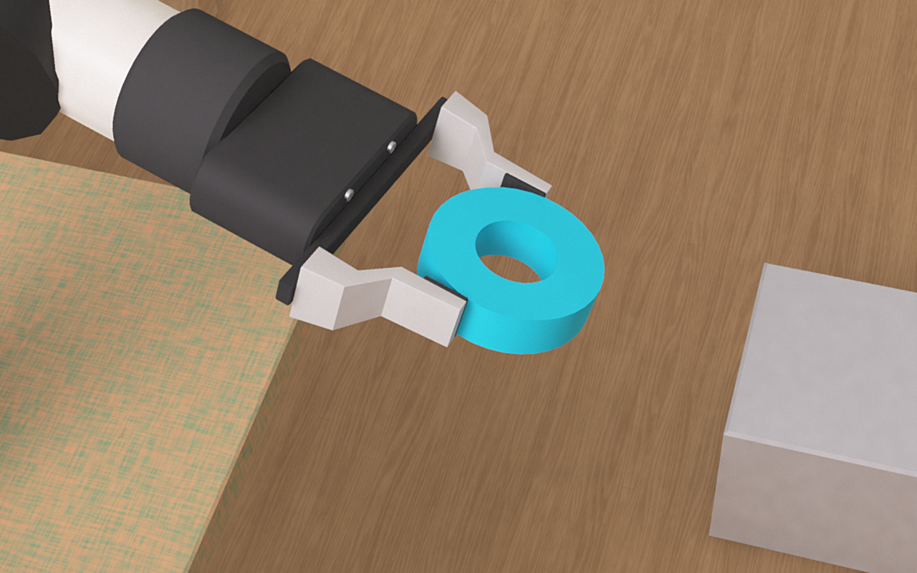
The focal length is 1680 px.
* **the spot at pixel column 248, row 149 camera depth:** 62 centimetres.
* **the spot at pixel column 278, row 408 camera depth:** 214 centimetres.
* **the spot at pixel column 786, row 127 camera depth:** 239 centimetres.
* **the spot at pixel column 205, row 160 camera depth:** 62 centimetres.
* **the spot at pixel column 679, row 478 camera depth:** 205 centimetres.
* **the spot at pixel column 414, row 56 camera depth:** 252 centimetres.
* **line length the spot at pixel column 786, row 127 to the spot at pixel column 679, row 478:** 60 centimetres.
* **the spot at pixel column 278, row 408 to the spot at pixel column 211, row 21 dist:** 153 centimetres.
